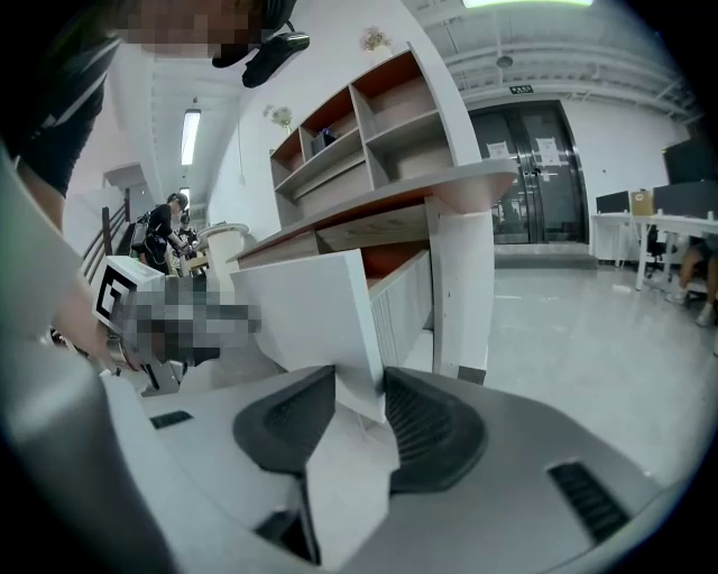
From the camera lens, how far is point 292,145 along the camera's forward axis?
65.9cm

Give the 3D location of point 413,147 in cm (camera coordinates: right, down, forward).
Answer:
(16.9, -43.4, 44.9)

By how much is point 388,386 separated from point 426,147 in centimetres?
61.7

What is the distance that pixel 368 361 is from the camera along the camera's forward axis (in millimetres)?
98

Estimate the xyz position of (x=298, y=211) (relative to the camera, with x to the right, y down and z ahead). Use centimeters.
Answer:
(-31.6, -36.0, 79.9)

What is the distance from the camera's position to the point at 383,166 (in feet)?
1.657

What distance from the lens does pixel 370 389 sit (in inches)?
3.97

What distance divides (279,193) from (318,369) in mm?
910

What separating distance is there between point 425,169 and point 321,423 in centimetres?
61.5

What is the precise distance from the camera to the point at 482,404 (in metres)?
0.048

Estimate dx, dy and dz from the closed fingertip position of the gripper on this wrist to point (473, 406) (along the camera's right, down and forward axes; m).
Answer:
(0.049, -0.006, -0.059)

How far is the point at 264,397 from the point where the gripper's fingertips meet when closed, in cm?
5.9

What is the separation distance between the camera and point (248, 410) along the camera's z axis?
1.90 inches

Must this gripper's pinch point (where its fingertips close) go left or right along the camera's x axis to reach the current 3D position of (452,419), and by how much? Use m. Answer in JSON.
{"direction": "right", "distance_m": 0.040}

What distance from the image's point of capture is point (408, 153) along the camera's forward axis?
465 millimetres

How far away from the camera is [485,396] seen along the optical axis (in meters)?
0.052

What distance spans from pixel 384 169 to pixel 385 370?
0.601m

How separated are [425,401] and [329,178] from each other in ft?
2.542

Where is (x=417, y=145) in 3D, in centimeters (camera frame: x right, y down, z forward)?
(18.1, -43.6, 43.9)

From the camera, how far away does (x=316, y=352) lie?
12.1 centimetres

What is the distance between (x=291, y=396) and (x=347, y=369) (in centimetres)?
4.8
